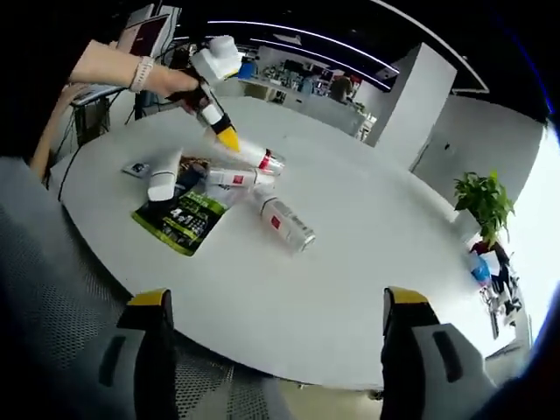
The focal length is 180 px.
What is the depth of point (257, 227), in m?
0.253
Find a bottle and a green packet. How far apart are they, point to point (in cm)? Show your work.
Bottle: pixel (276, 214), depth ~ 24.8 cm
Green packet: pixel (181, 222), depth ~ 21.5 cm
Difference across the image ~ 12.4 cm
Depth difference = 24.8 - 21.5 = 3.3 cm
Straight-line distance = sqrt(difference across the image**2 + depth difference**2) = sqrt(12.4**2 + 3.3**2) = 12.8 cm
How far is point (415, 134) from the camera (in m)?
1.954
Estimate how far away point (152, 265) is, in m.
0.162
